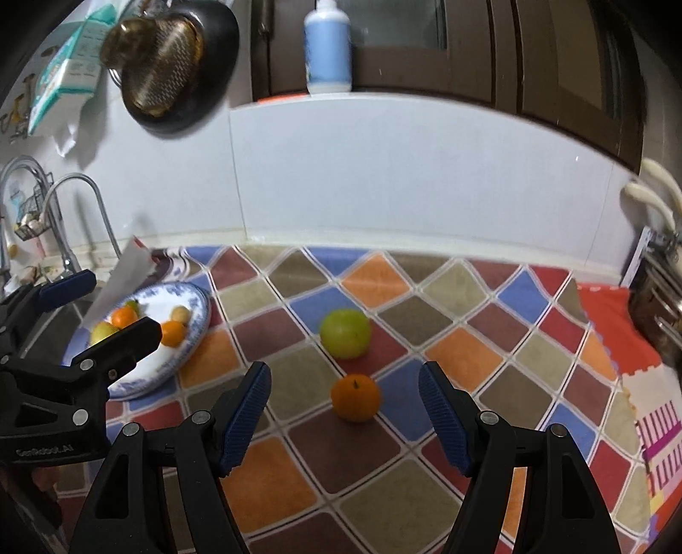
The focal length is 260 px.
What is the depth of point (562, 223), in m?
0.295
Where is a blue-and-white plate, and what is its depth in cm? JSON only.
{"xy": [157, 301], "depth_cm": 32.5}
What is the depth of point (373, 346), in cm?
26.9
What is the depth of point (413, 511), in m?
0.135
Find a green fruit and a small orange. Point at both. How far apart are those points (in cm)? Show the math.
Green fruit: pixel (344, 330), depth ~ 23.6 cm
Small orange: pixel (356, 395), depth ~ 18.9 cm
Gap across the image ~ 4.5 cm
Depth gap = 23.6 - 18.9 = 4.7 cm
Distance = sqrt(gap across the image**2 + depth gap**2) = sqrt(4.5**2 + 4.7**2) = 6.5 cm
